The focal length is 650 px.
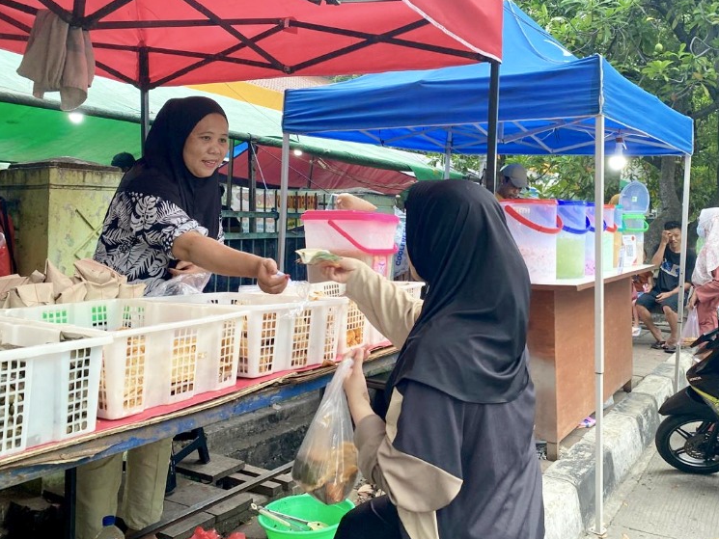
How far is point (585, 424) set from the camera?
15.9ft

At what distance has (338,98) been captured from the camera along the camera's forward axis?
15.4 feet

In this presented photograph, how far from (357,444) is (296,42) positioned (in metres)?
2.52

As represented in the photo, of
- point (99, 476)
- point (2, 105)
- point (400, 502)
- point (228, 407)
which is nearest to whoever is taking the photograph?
point (400, 502)

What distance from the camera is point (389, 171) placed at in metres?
12.7

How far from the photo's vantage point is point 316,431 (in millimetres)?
2174

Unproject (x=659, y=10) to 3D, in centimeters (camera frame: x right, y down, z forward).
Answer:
(395, -342, 850)

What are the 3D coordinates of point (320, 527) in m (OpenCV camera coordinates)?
(-0.18, 1.19, 2.98)

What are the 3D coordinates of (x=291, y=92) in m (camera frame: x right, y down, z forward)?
(-0.52, -1.38, 5.04)

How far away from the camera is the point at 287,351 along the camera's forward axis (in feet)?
7.42

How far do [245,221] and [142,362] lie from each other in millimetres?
4686

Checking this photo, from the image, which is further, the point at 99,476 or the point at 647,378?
the point at 647,378

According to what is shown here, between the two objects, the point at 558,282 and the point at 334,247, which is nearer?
the point at 334,247

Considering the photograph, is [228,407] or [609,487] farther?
[609,487]

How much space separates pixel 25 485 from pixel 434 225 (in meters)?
2.51

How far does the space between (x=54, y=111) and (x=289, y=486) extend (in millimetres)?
4259

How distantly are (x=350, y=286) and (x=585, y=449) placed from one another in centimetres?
248

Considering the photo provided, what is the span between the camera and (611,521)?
3.74 meters

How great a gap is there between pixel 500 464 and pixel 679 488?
10.3 feet

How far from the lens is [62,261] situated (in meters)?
4.26

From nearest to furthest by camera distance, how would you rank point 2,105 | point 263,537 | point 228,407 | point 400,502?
point 400,502, point 228,407, point 263,537, point 2,105

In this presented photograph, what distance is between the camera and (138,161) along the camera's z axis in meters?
2.77

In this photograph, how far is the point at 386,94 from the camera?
442 centimetres
